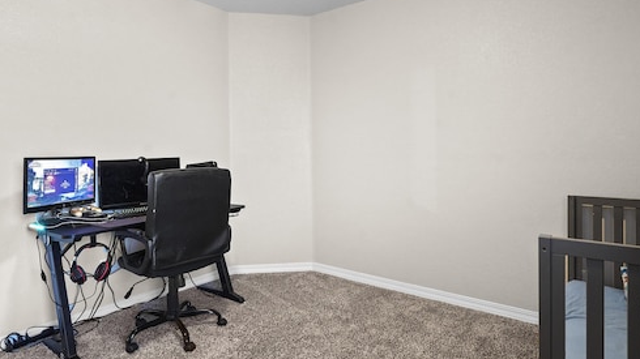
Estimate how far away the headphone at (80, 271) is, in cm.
253.9
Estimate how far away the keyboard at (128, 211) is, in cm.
255.9
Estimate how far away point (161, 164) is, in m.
2.953
